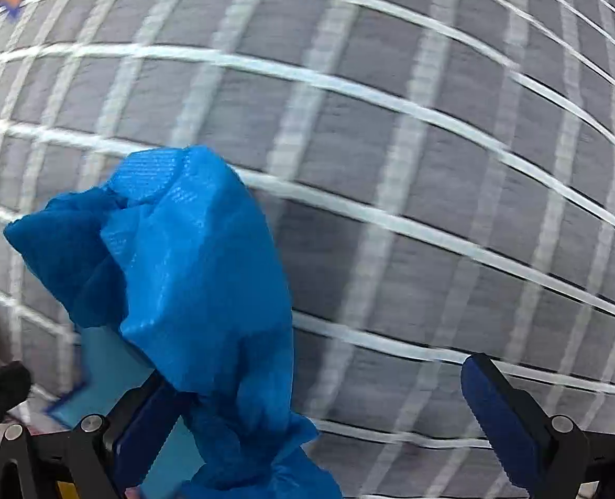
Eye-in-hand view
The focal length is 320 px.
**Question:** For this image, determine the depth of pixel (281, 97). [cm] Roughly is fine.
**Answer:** 10 cm.

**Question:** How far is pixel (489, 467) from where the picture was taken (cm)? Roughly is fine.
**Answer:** 11 cm.

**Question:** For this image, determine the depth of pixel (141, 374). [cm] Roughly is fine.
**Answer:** 11 cm.

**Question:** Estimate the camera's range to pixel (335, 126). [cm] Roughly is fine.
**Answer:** 10 cm.

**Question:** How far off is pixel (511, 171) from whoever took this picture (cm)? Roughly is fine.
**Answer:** 10 cm.

